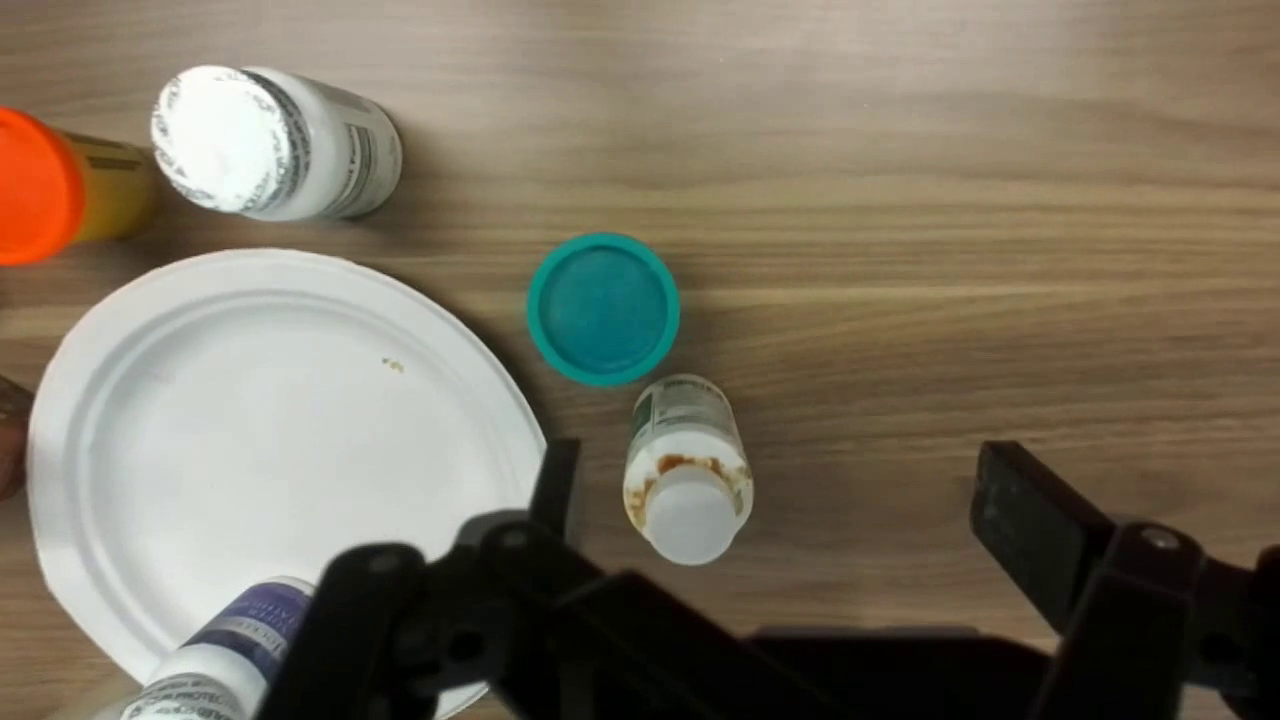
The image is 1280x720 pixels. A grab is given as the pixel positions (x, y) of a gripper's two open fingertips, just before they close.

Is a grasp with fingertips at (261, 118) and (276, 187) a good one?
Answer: No

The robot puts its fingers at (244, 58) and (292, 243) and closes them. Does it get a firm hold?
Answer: Yes

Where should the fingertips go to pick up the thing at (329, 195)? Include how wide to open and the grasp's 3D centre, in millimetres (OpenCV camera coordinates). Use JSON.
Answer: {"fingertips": [[282, 37], [282, 251]], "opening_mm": 66, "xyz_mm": [-115, -69, 234]}

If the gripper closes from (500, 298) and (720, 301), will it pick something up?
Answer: Yes

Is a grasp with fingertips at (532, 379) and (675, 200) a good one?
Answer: Yes

